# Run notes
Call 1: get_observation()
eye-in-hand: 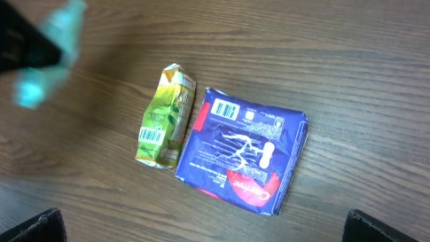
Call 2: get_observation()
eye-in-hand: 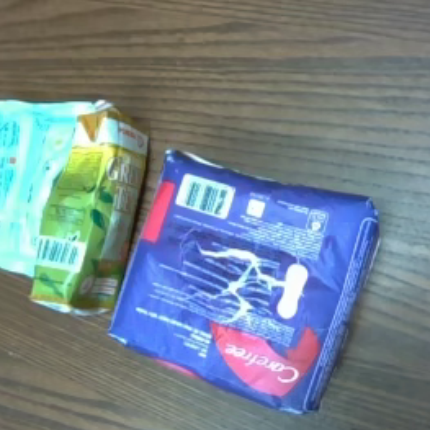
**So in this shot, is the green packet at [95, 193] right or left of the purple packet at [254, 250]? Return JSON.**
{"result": "left"}

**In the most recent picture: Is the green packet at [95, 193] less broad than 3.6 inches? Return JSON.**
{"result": true}

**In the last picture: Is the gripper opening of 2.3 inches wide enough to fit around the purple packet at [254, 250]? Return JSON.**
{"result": false}

